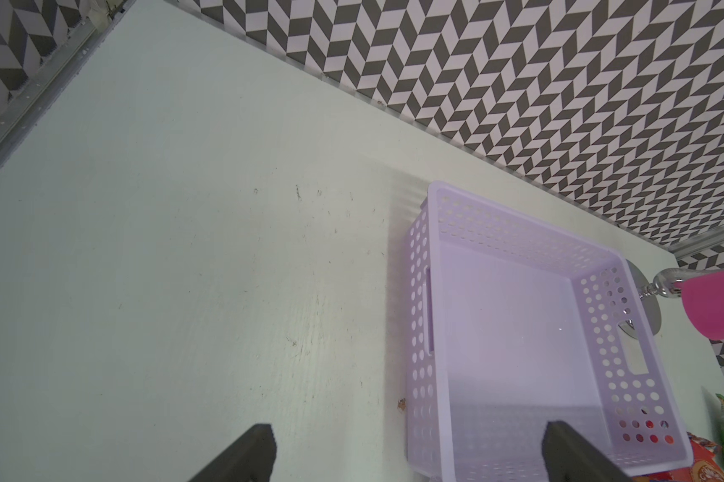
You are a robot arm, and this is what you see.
Seen from the wrist camera, the basket @ (422, 331) is offset from the fingertips by 2.8 cm right.
